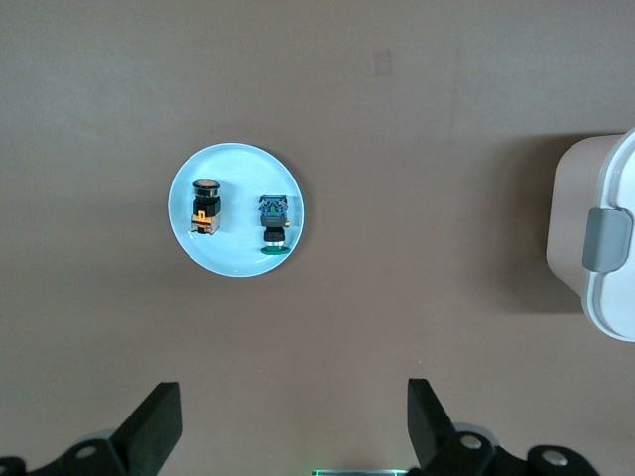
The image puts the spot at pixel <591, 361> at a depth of 581 millimeters.
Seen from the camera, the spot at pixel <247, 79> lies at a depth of 492 millimeters.
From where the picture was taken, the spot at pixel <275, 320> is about 581 millimeters away.
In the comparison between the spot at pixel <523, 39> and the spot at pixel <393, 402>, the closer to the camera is the spot at pixel <523, 39>.
